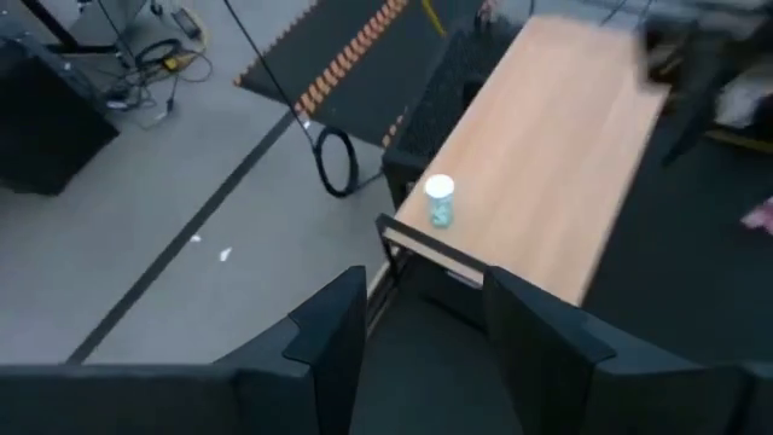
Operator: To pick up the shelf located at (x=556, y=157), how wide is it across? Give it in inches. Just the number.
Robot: 7.8
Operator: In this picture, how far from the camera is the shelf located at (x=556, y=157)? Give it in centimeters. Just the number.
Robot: 42.9
